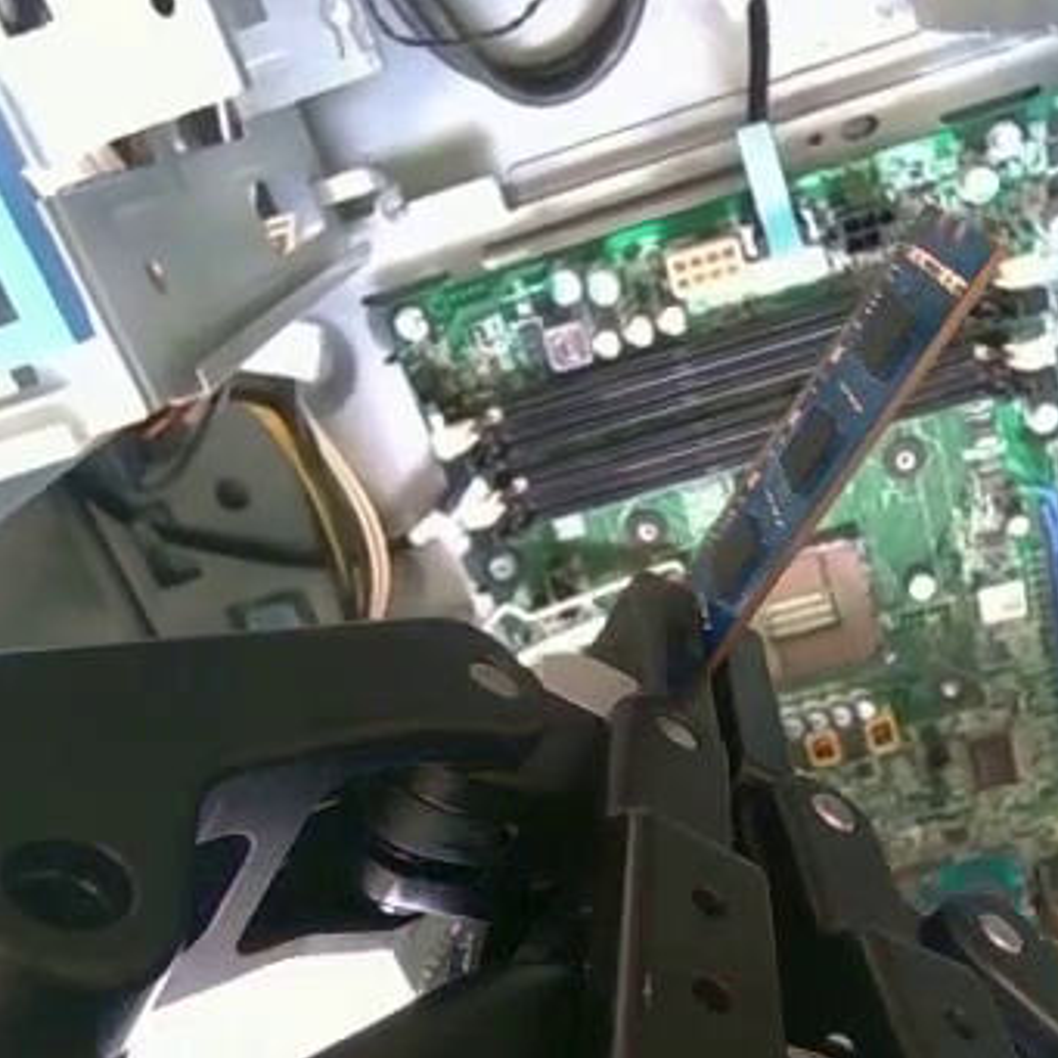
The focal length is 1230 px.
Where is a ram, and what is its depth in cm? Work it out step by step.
Location: (845, 411)
Edges: (702, 602), (968, 227)
Span in the image = √((968 - 702)² + (602 - 227)²) = 460 px
Physical span ≈ 5.1 cm
Distance = focal length · physical span / span in the image = 1230 · 5.1 / 460 = 13.6 cm
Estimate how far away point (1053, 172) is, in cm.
30.4
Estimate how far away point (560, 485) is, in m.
0.340
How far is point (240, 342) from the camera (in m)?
0.217
